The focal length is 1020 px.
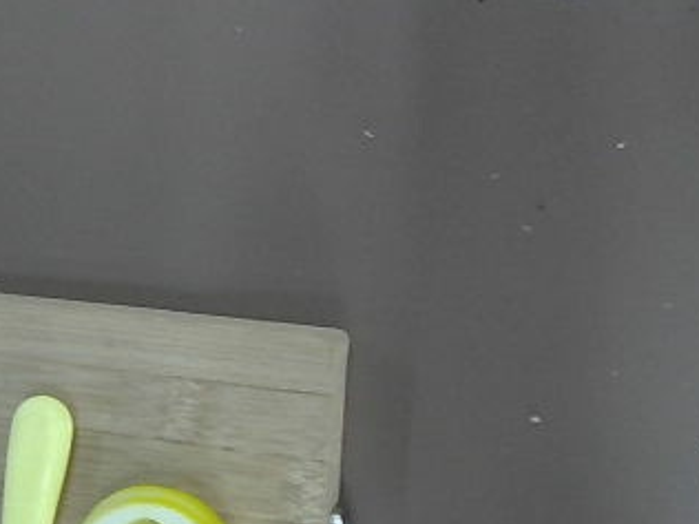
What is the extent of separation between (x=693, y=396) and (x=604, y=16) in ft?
0.426

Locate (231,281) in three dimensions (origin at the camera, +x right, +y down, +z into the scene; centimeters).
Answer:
(-4.2, 0.7, 37.1)

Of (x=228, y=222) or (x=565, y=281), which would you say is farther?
(x=228, y=222)

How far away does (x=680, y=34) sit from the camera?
32.9 centimetres

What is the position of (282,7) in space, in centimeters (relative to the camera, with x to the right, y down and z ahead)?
(-2.4, -9.0, 36.1)

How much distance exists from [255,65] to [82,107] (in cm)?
6.8

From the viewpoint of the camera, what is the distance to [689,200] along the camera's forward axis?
33.1 centimetres

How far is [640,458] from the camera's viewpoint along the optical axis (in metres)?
0.339

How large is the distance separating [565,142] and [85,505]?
0.209m

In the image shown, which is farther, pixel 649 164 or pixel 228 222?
pixel 228 222

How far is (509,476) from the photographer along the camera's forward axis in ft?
1.148

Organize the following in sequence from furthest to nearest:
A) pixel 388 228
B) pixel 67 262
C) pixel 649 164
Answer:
pixel 67 262 → pixel 388 228 → pixel 649 164

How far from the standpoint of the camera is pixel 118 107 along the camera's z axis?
0.379 metres

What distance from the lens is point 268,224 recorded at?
0.367 metres

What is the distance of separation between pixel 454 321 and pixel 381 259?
0.033m

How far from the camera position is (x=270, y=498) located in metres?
0.354

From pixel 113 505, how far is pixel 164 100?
142 millimetres

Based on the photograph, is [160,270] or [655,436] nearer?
[655,436]

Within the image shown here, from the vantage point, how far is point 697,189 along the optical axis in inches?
12.99

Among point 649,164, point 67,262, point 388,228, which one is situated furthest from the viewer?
point 67,262

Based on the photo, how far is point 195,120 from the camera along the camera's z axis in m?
0.371

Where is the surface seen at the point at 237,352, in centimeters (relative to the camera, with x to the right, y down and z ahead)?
(-3.8, 3.1, 35.5)

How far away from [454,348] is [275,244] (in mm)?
74
